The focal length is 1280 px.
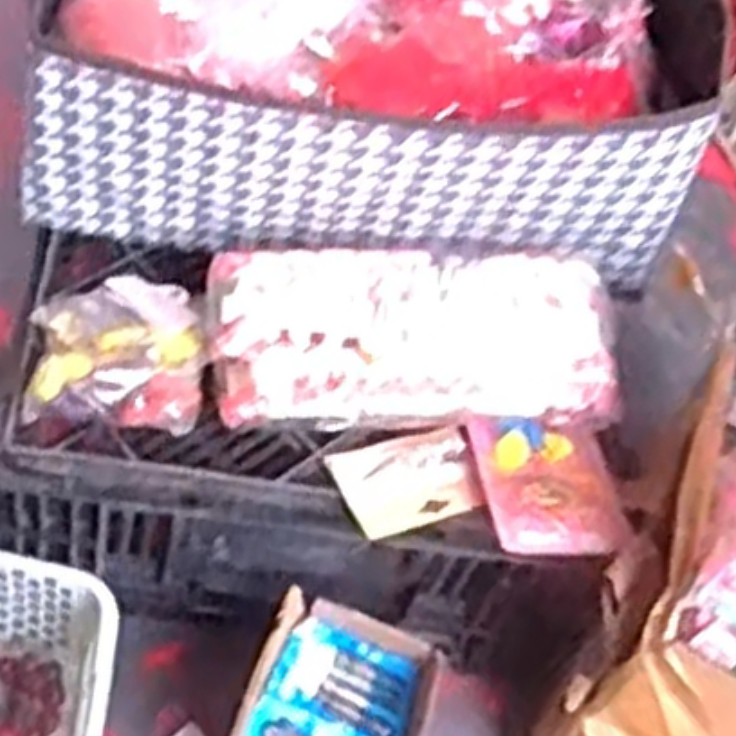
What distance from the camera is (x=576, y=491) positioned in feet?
2.455

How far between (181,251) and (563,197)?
9.43 inches

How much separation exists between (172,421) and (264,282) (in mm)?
93

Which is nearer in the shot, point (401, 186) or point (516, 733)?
point (401, 186)

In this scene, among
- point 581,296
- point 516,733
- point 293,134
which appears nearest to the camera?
point 293,134

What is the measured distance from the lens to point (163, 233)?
79.2cm

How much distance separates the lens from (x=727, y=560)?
2.092 ft

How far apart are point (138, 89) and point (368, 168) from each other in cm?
13.5

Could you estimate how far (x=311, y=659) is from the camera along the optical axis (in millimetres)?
767

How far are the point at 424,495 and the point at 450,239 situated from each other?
0.161 metres

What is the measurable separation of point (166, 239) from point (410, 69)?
0.188 metres

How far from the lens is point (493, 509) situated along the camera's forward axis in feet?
2.432

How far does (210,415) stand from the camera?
0.751 metres

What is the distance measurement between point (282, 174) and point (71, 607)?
0.298 metres

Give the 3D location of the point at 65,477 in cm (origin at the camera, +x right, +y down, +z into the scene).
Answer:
(-16.9, 6.1, 71.4)

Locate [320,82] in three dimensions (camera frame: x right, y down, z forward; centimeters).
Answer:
(-2.7, -16.2, 71.7)

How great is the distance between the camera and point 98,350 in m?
0.721

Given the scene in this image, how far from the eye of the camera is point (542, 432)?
0.771 m

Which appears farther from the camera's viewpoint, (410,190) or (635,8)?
(635,8)

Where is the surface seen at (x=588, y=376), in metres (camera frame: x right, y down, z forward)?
(0.125, 0.004, 0.739)

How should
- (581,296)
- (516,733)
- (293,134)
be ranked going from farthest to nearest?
(516,733)
(581,296)
(293,134)

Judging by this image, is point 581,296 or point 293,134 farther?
point 581,296

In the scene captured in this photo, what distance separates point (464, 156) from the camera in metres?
0.698
